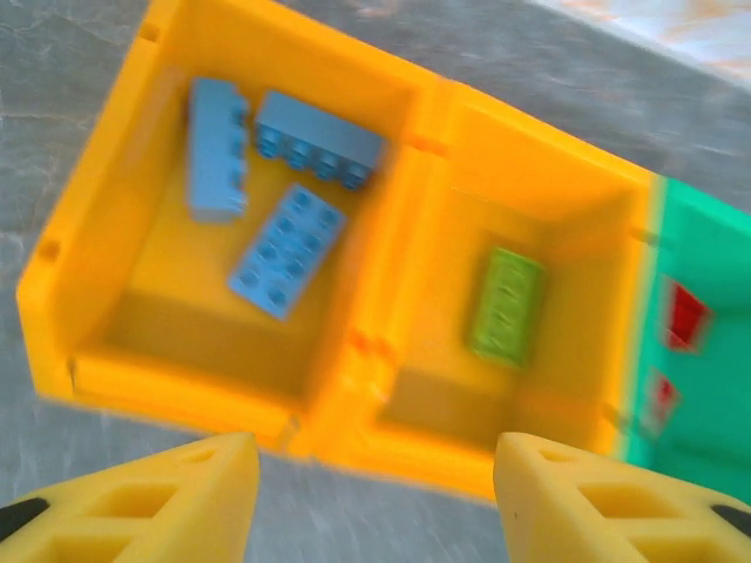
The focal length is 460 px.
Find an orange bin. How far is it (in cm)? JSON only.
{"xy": [100, 246], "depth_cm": 18.0}
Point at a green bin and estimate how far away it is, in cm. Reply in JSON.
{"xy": [703, 269], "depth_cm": 28.3}
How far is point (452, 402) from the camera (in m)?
0.27
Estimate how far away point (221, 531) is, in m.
0.07
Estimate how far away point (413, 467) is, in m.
0.22
